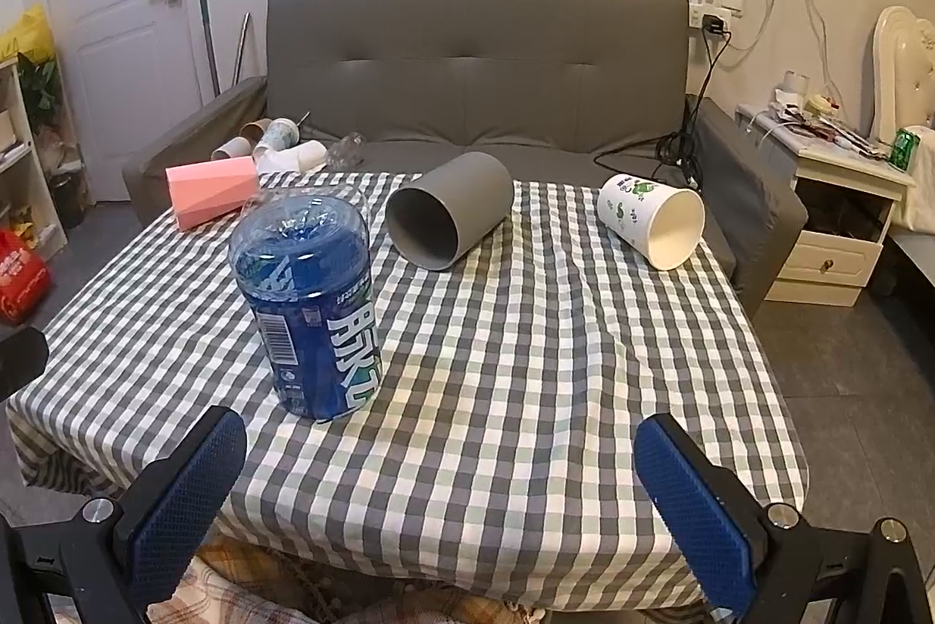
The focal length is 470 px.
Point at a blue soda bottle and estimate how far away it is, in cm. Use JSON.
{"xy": [297, 252], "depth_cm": 20.1}
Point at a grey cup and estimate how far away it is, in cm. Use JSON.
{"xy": [478, 197], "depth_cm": 36.0}
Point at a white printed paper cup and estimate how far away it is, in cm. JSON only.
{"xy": [659, 217], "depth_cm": 36.1}
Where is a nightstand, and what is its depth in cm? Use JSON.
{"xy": [814, 170], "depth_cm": 84.4}
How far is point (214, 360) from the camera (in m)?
0.288
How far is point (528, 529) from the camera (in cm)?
19.5
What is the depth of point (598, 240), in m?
0.404
